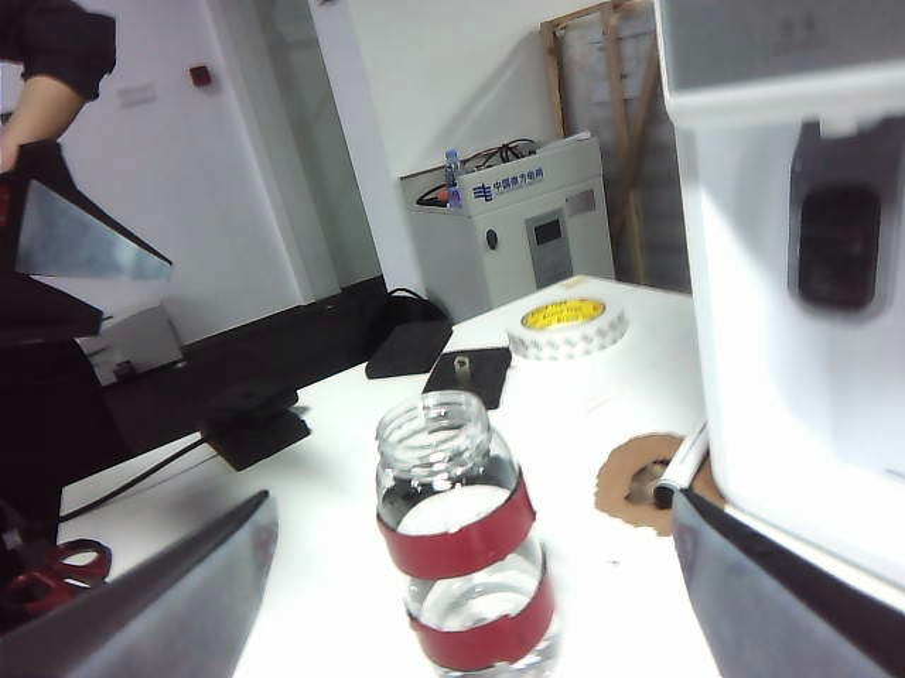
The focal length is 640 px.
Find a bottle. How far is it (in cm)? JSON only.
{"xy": [454, 504], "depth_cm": 24.1}
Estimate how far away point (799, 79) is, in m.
0.223
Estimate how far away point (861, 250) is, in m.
0.240
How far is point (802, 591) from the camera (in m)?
0.069
